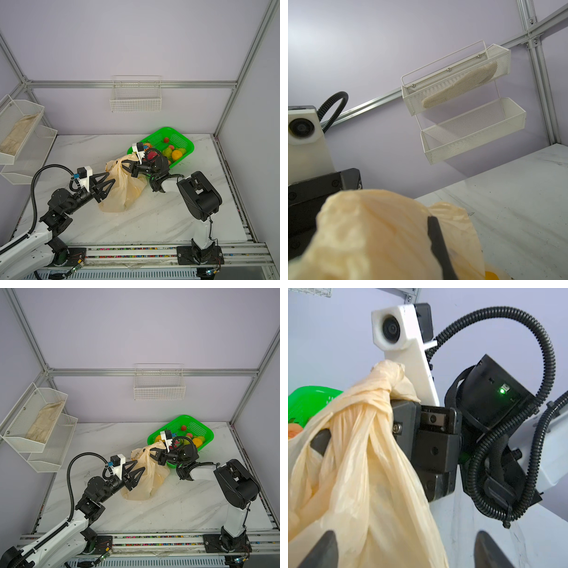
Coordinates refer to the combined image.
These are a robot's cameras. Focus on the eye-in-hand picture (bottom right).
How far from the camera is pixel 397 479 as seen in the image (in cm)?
12.2

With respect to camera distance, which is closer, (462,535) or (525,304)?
(462,535)

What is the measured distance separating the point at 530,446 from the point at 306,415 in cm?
52.2

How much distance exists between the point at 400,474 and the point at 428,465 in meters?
0.07

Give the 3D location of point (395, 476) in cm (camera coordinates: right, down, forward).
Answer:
(-1.7, 2.2, 12.3)

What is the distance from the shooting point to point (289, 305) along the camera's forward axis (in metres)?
0.52

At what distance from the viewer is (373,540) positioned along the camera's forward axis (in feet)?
0.40

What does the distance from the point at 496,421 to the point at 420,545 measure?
0.17 meters

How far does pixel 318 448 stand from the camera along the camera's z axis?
13.3 centimetres

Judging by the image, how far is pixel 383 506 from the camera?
0.12m

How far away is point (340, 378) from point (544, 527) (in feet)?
2.15

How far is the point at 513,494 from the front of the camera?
265 millimetres

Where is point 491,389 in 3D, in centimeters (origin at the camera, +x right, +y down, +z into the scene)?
(6.2, -3.7, 25.0)

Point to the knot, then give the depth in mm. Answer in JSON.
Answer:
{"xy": [377, 394], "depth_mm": 134}

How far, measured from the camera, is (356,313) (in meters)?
0.68

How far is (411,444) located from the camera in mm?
194

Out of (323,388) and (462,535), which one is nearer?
(462,535)

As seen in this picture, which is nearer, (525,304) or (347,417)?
(347,417)
